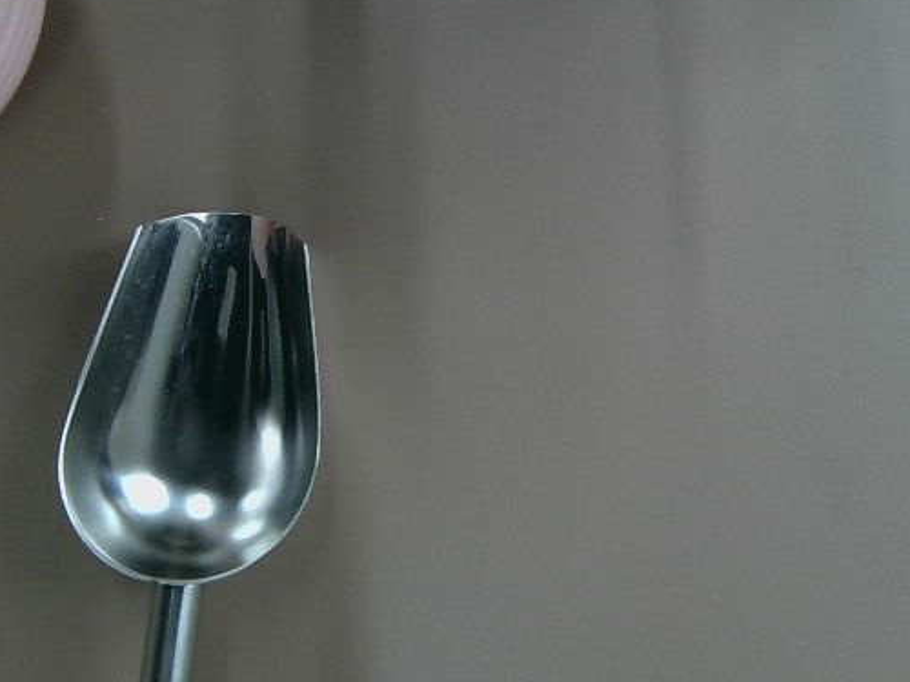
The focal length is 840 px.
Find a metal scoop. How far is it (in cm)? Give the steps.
Position in the image: (192, 430)
Opposite edges: (63, 437), (299, 512)
Apparent span = √((299 − 63)² + (512 − 437)²) = 248 px
Actual span ≈ 9.4 cm
Depth = focal length × actual span / apparent span = 840 × 9.4 / 248 = 31.8 cm
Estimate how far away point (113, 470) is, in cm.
32.4
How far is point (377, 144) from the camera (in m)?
0.365
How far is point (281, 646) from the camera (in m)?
0.360
